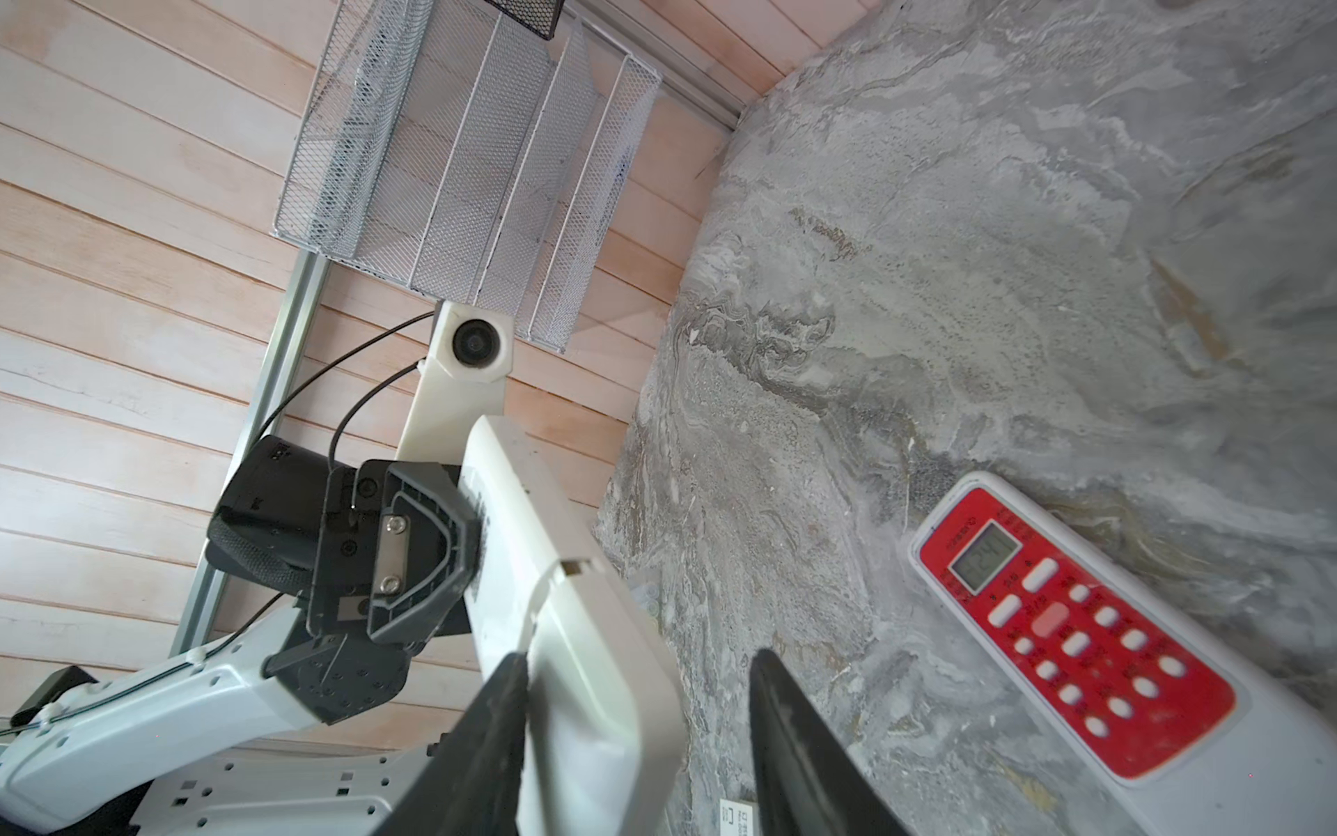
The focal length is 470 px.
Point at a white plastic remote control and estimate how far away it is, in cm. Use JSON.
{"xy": [1125, 657], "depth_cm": 15.2}
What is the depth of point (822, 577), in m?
0.289
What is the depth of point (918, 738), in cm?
21.3
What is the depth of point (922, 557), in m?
0.221
